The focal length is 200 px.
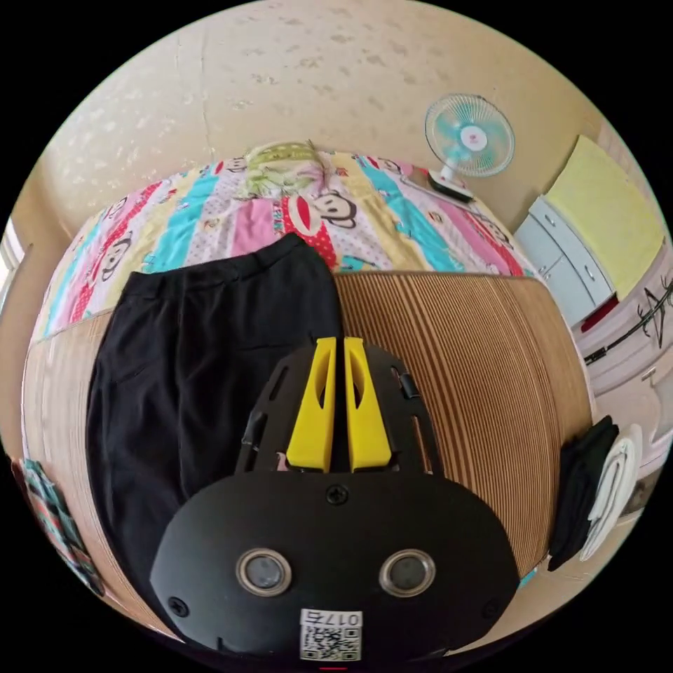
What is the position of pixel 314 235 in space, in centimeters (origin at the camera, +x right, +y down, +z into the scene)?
(-5.1, -23.7, 39.5)

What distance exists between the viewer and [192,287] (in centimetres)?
26.4

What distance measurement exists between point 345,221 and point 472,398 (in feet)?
1.511

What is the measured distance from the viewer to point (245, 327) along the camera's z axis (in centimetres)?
26.5

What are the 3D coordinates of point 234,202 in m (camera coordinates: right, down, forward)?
(-0.298, -0.406, 0.436)

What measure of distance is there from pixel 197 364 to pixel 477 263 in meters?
0.646

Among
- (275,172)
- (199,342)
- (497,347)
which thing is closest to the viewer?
(199,342)

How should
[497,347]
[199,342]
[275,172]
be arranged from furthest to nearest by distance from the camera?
[275,172] → [497,347] → [199,342]

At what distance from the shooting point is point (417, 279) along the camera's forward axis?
1.227 feet

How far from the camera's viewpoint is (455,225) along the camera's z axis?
49.9 cm

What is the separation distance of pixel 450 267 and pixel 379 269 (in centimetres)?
19.4

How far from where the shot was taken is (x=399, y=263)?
15.18 inches

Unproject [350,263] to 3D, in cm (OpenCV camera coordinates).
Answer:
(2.5, -15.5, 36.7)

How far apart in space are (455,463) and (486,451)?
71mm

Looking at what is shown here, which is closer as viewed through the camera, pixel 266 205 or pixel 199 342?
pixel 199 342

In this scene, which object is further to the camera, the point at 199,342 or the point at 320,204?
the point at 320,204

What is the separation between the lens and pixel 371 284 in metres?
0.351

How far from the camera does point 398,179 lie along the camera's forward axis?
1.959 feet

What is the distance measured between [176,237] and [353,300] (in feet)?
1.578

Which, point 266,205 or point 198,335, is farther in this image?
point 266,205

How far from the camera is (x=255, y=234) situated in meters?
0.383

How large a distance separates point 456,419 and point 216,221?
0.674 meters

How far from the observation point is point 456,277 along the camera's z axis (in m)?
0.394
